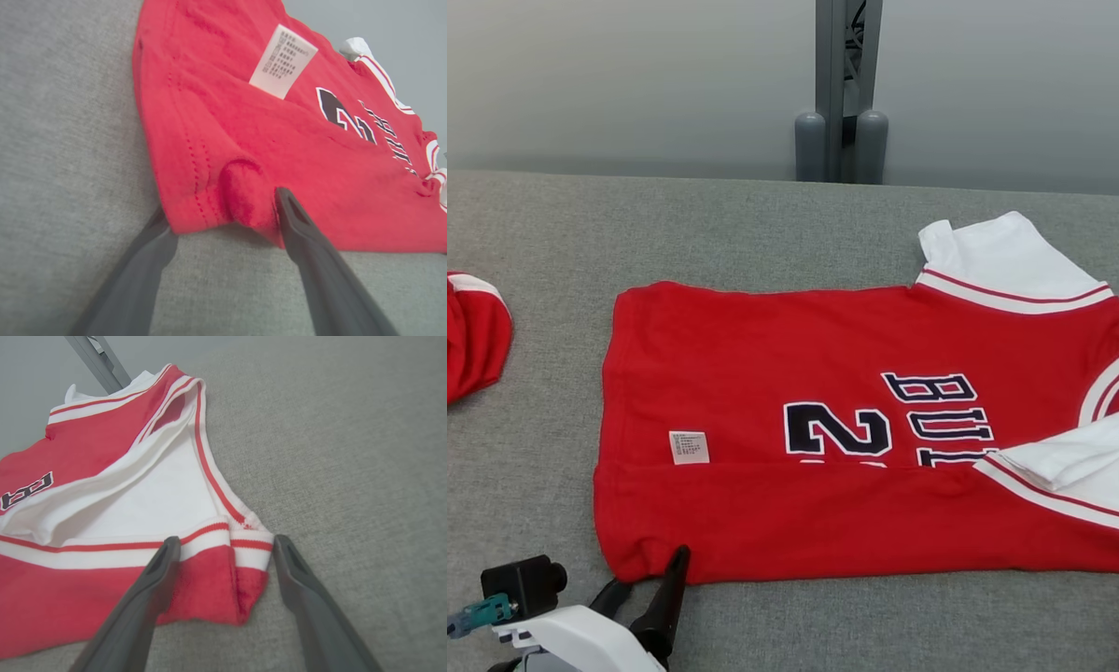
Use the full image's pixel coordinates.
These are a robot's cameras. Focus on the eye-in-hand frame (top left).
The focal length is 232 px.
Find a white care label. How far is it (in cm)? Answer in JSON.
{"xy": [282, 61], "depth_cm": 11.5}
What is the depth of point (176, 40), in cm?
11.7
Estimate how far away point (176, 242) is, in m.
0.08
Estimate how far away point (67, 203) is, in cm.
7.4
